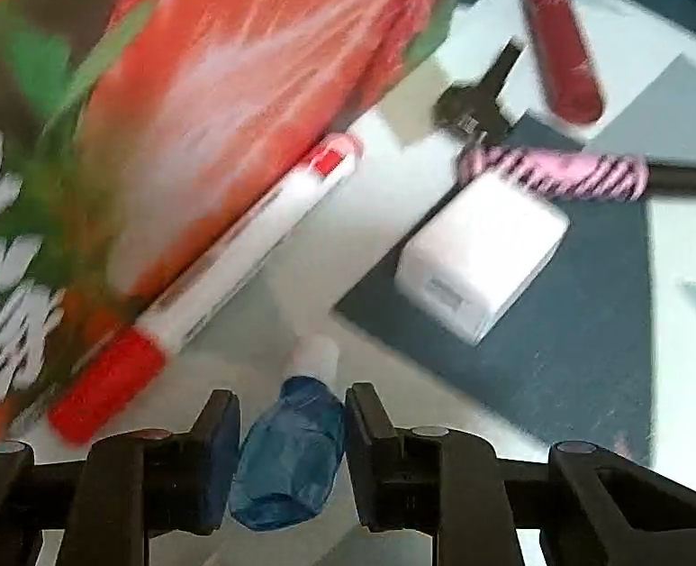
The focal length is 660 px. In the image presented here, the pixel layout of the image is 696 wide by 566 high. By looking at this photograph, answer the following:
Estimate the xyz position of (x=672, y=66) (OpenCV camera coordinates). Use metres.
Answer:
(0.197, -0.126, 0.353)

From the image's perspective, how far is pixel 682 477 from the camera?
203mm

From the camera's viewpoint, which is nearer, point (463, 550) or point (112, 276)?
point (463, 550)

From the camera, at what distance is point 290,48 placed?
19.4cm

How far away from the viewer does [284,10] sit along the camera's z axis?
7.03 inches

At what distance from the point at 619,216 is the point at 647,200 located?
0.073 ft

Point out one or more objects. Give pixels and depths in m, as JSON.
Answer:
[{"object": "small blue bottle", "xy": [287, 458], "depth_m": 0.122}, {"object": "red marker", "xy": [213, 283], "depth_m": 0.210}]

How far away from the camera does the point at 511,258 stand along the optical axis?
0.220 metres

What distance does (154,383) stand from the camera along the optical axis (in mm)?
201

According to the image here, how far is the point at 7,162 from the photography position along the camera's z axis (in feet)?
0.395

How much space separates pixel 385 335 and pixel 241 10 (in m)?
0.114

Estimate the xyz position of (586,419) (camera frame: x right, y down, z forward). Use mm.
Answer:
(80, 46, 213)

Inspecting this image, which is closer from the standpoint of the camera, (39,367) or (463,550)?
(463,550)

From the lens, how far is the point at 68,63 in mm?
120

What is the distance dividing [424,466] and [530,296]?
0.505 ft

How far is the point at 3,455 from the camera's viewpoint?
0.082 metres

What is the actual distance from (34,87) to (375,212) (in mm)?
155

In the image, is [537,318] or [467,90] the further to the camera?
[467,90]
